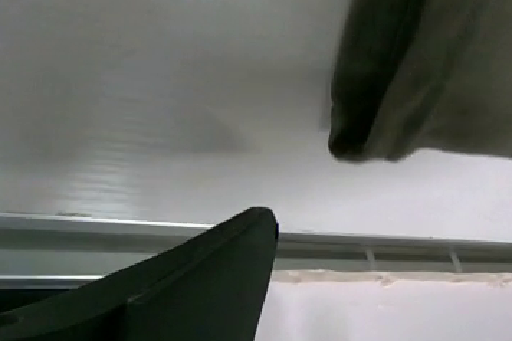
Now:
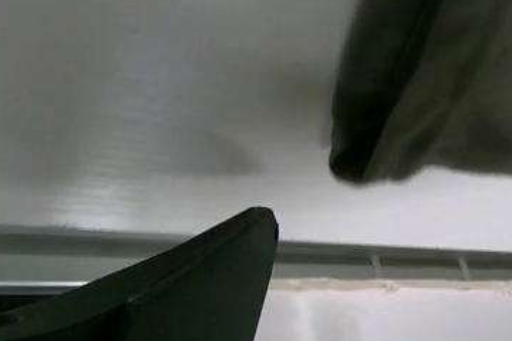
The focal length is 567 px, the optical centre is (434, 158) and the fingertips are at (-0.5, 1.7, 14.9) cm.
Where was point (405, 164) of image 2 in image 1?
[401, 141]
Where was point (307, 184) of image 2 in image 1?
[306, 167]
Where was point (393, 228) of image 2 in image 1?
[387, 216]
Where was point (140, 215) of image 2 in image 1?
[143, 203]
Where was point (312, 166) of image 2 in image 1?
[312, 146]
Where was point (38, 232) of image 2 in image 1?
[39, 226]
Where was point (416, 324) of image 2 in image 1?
[410, 321]
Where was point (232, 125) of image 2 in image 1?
[236, 107]
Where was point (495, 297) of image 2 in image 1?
[487, 289]
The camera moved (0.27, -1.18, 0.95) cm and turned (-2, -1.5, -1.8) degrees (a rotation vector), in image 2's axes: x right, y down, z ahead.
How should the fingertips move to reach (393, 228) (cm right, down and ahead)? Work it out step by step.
Same point in image 1: (387, 216)
Lens distortion: small
Without the rotation = (387, 216) rotated by (2, 1.5, 1.8) degrees = (401, 195)
Parallax in y = 195 − 228 = -33 px
Pixels from centre = 195 − 158 = 37 px
Depth = (focal length × move down − pixels from centre × move ahead) / parallax = (567 × (-1.18) − 37 × 0.95) / (-33) = (-669.06 − 35.15) / (-33) = -704.21 / (-33) = 21.3 cm
Right of the camera = (x − centre x) × depth / focal length = (393 − 434) × 21.3 / 567 = -1.5 cm
Down from the camera = (y − centre y) × depth / focal length = (228 − 158) × 21.3 / 567 = 2.6 cm
From the fingertips = (right, down, depth) − fingertips = (-1.5, 2.6, 21.3) − (-0.5, 1.7, 14.9) = (-1.0, 0.9, 6.4) cm
Is that point where the fingertips would close? no
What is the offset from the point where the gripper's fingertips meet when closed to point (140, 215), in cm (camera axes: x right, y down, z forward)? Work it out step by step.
Same point in image 1: (143, 203)
Lens distortion: small
Without the rotation = (143, 203) rotated by (2, 1.5, 1.8) degrees = (161, 174)
Parallax in y = 174 − 215 = -41 px
Pixels from centre = 174 − 158 = 16 px
Depth = (focal length × move down − pixels from centre × move ahead) / parallax = (567 × (-1.18) − 16 × 0.95) / (-41) = (-669.06 − 15.2) / (-41) = -684.26 / (-41) = 16.7 cm
Right of the camera = (x − centre x) × depth / focal length = (140 − 434) × 16.7 / 567 = -8.7 cm
Down from the camera = (y − centre y) × depth / focal length = (215 − 158) × 16.7 / 567 = 1.7 cm
From the fingertips = (right, down, depth) − fingertips = (-8.7, 1.7, 16.7) − (-0.5, 1.7, 14.9) = (-8.2, 0.0, 1.8) cm
Is that point where the fingertips would close? no
